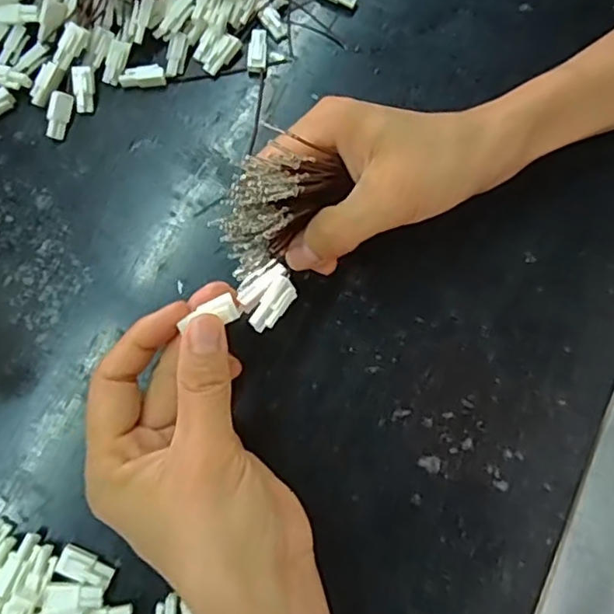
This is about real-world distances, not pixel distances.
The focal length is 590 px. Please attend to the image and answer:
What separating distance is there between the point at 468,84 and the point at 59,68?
0.230 m

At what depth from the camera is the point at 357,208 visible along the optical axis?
248mm

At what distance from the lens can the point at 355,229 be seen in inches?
9.81

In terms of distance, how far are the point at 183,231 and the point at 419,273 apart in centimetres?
12.6

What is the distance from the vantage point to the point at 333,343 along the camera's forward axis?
1.008 feet

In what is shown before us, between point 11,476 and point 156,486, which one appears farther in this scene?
point 11,476

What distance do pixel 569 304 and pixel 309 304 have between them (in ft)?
0.441

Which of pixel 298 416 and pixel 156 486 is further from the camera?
pixel 298 416

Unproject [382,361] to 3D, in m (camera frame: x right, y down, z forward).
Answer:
(0.038, 0.025, 0.307)

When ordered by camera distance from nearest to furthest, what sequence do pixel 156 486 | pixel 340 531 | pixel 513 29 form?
pixel 156 486 < pixel 340 531 < pixel 513 29

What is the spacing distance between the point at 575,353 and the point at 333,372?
0.123 metres

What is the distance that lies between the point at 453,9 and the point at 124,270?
0.242 meters

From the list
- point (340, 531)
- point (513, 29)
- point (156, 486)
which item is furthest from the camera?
point (513, 29)

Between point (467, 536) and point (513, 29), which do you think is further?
point (513, 29)

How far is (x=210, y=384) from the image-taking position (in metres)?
0.237

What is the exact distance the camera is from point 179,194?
1.036ft

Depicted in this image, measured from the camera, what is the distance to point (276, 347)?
305mm

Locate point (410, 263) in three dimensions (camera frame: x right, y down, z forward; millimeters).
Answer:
(54, -25, 310)

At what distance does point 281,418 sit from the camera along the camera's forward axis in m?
0.302

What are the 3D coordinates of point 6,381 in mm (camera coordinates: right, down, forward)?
(-149, 34, 307)

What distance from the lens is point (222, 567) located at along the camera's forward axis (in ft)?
0.727

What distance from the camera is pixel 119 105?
1.053 ft

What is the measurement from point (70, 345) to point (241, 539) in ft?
0.467
